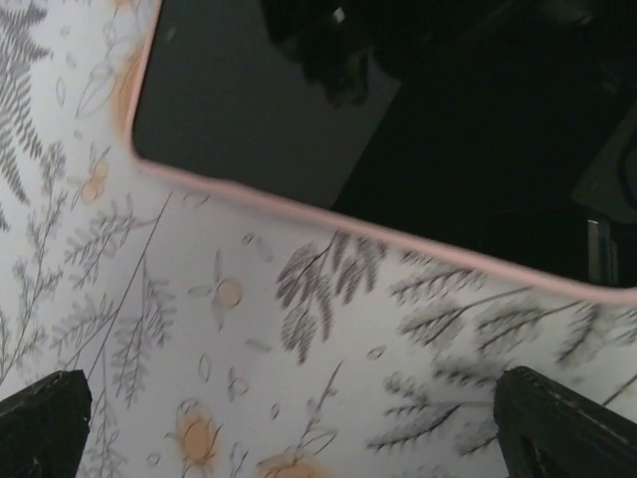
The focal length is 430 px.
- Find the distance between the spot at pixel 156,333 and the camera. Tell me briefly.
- Around 14.5 cm.
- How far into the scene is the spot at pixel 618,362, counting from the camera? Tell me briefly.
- The spot at pixel 618,362 sits about 9.4 cm away.
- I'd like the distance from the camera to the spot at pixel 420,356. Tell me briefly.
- Roughly 11.0 cm from the viewpoint.
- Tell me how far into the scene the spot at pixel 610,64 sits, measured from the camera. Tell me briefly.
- Close to 9.5 cm.
